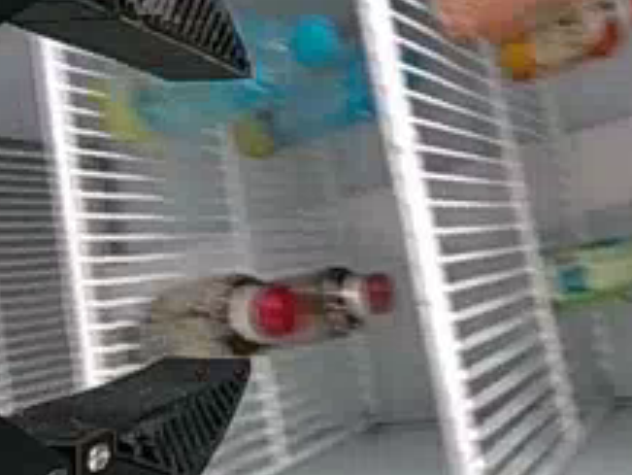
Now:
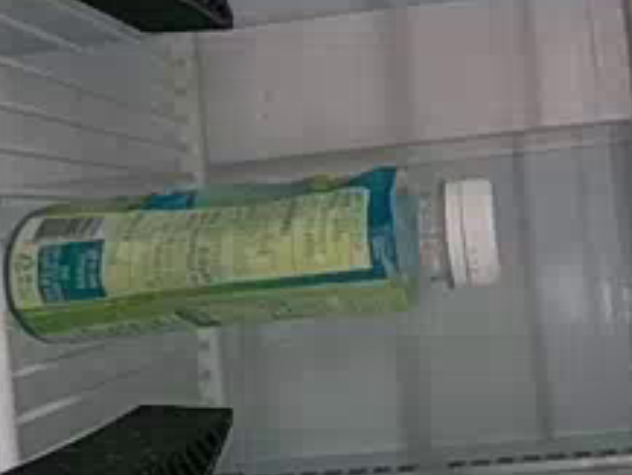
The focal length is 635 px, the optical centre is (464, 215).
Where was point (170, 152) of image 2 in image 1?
[561, 210]
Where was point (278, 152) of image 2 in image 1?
[626, 201]
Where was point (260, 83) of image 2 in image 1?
[609, 161]
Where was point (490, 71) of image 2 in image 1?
out of view
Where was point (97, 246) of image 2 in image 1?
[585, 267]
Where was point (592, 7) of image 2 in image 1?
out of view
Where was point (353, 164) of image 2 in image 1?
out of view
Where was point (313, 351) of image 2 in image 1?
out of view
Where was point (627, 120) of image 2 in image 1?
out of view
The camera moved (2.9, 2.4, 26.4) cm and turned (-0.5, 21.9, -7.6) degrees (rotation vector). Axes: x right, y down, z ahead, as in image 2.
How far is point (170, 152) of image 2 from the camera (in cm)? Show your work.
In image 1: (561, 210)
Lens distortion: small
Without the rotation = (561, 210) rotated by (0.5, -21.9, 7.6) degrees = (316, 201)
Shift in x = 316 − 170 = 146 px
Pixels from centre = 316 − 464 = -148 px
Depth = (focal length × move right − pixels from centre × move ahead) ÷ shift = (635 × 2.9 − (-148) × 26.4) ÷ 146 = (1841.5 − (-3907.2)) ÷ 146 = 5748.7 ÷ 146 = 39.4 cm
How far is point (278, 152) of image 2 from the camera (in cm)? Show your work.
In image 1: (626, 201)
Lens distortion: small
Without the rotation = (626, 201) rotated by (0.5, -21.9, 7.6) degrees = (381, 201)
Shift in x = 381 − 278 = 103 px
Pixels from centre = 381 − 464 = -83 px
Depth = (focal length × move right − pixels from centre × move ahead) ÷ shift = (635 × 2.9 − (-83) × 26.4) ÷ 103 = (1841.5 − (-2191.2)) ÷ 103 = 4032.7 ÷ 103 = 39.2 cm
